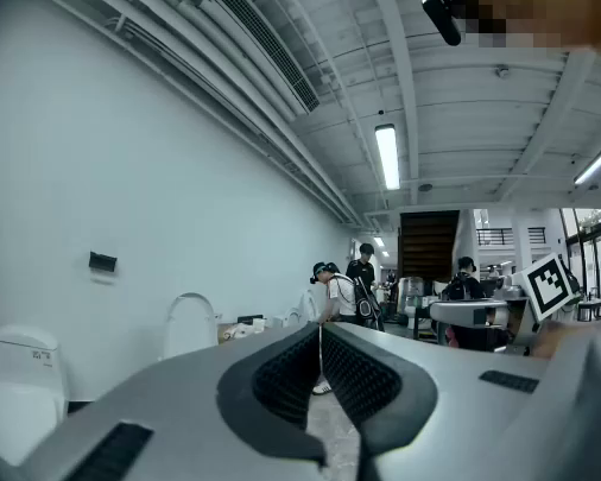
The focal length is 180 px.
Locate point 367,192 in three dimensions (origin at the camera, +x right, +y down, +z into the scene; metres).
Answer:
(1.245, -0.893, 3.135)

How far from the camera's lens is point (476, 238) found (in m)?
2.369

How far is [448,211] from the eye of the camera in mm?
3004

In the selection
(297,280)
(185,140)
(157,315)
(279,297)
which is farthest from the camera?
(297,280)

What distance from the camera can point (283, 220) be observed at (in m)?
2.285

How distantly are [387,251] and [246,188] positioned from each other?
3.907 m

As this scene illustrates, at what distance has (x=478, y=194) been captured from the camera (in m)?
2.186

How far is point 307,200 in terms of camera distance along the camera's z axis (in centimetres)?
276.3

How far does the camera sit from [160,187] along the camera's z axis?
3.666ft

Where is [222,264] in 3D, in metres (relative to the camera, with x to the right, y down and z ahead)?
(-0.696, 0.212, 1.550)

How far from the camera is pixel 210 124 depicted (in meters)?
1.409

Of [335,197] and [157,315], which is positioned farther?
[335,197]

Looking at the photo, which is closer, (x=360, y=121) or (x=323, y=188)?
(x=360, y=121)

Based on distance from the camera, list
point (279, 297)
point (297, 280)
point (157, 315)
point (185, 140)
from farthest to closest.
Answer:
point (297, 280) → point (279, 297) → point (185, 140) → point (157, 315)

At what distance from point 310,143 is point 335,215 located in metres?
1.785

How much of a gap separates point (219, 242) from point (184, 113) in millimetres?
1160

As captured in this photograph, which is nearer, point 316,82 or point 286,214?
point 316,82

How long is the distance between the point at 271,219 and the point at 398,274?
141.24 inches

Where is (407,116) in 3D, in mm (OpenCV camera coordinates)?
(990, -1172, 1307)

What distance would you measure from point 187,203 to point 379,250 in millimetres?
4352

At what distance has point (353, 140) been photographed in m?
1.969

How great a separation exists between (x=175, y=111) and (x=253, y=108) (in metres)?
0.666

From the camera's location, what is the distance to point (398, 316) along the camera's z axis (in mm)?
3224
